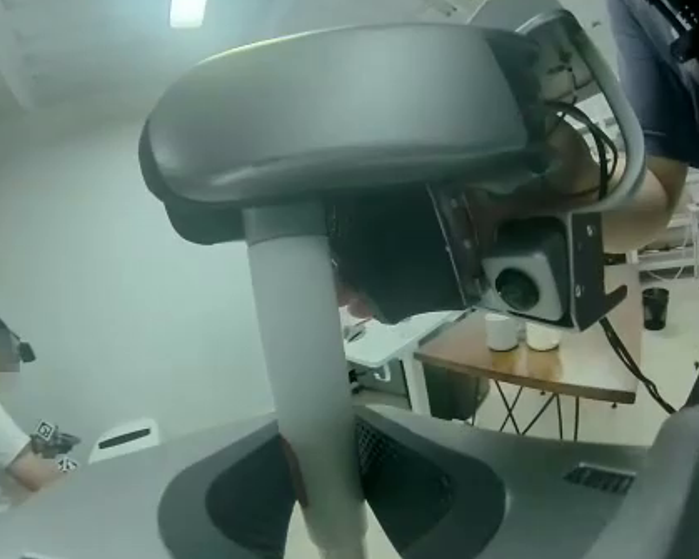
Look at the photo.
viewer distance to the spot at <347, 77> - 77 mm.
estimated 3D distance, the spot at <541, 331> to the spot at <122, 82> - 2783 mm.
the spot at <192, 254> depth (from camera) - 1460 mm.
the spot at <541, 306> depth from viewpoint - 101 mm.
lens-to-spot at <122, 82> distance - 1150 mm.
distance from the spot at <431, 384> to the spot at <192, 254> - 1688 mm.
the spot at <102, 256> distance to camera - 1117 mm.
